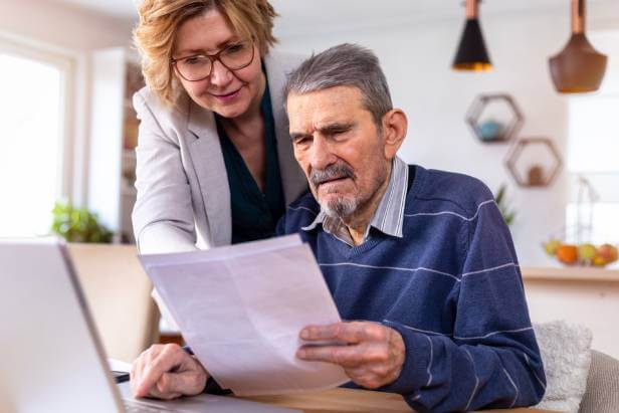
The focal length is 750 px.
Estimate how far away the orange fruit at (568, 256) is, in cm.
399.2
